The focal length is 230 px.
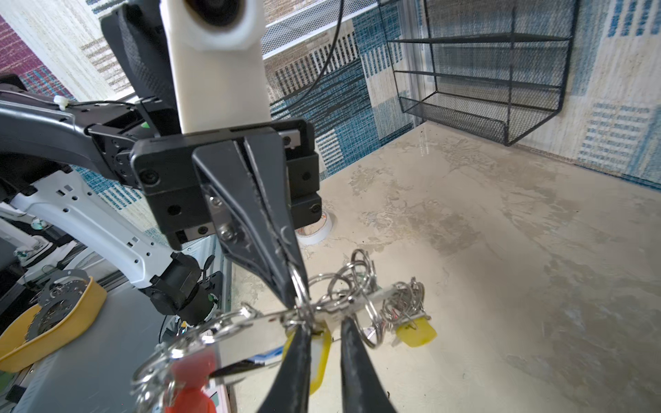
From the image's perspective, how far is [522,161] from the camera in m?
0.484

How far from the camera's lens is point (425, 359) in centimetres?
30.1

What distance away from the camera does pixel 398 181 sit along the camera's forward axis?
0.587 m

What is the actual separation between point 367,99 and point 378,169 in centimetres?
23.1

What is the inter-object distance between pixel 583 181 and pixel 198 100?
1.905 ft

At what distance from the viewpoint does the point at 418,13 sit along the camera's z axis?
0.609m

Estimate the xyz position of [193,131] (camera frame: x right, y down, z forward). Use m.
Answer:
(-0.076, -0.039, 0.134)

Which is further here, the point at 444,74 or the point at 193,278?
the point at 444,74

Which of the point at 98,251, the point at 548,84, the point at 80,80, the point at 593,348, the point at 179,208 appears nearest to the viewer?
the point at 179,208

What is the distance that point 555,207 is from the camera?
0.385 metres

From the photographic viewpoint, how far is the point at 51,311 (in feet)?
2.079

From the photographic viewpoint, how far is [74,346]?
1.888 ft

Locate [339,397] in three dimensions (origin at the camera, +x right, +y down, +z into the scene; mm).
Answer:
(17, 239, 305)

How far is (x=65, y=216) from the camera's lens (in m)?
0.319

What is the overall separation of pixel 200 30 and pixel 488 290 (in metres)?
0.412

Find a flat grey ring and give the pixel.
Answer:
(250, 332)

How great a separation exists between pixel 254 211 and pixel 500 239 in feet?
1.393

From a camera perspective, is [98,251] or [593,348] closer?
[593,348]
